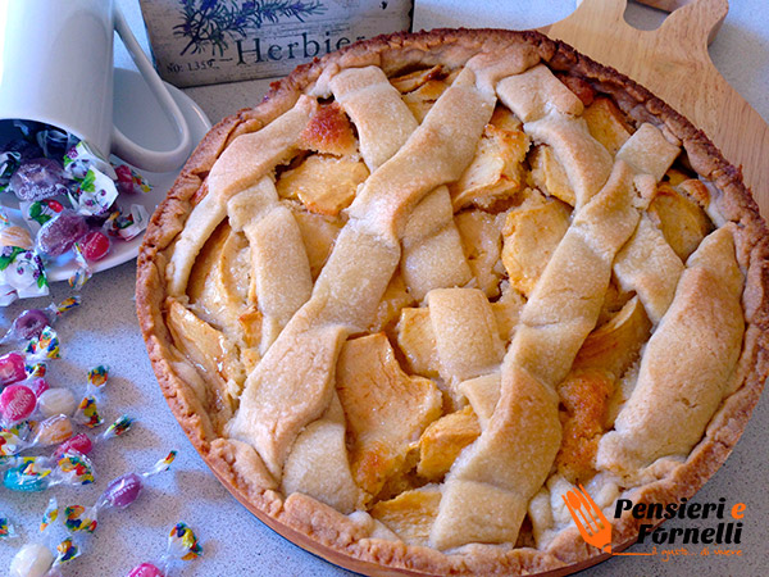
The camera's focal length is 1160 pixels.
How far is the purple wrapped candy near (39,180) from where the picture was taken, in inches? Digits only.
21.9
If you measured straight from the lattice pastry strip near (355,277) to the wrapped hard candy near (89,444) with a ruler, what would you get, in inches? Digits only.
5.8
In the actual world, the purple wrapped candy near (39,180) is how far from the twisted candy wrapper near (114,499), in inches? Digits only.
6.2
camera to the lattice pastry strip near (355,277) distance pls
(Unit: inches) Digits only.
19.2
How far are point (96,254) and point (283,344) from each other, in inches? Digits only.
5.4
